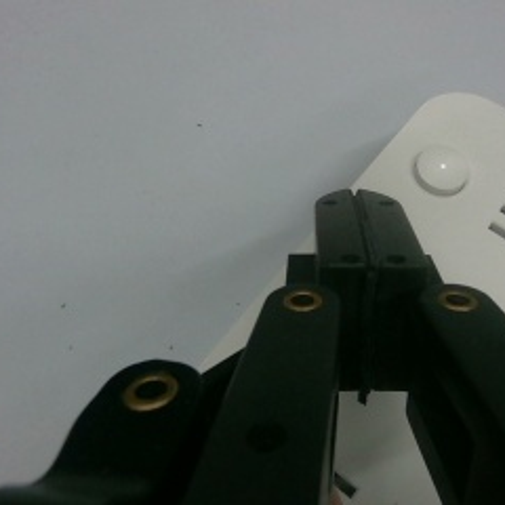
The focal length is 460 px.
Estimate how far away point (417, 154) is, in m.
0.13
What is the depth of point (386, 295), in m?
0.08
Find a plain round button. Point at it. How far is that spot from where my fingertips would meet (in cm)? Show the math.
Where the fingertips would meet: pixel (342, 232), depth ≈ 10.8 cm
Plain round button: pixel (440, 163), depth ≈ 12.7 cm
Forward = object depth - fingertip depth = 12.7 - 10.8 = 1.9 cm
Right of the fingertips ≈ 2.8 cm
Down from the fingertips ≈ -2.0 cm
Total distance = sqrt(forward^2 + right^2 + down^2) = sqrt(1.9^2 + 2.8^2 + (-2.0)^2) = 3.9 cm
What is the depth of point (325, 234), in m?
0.09
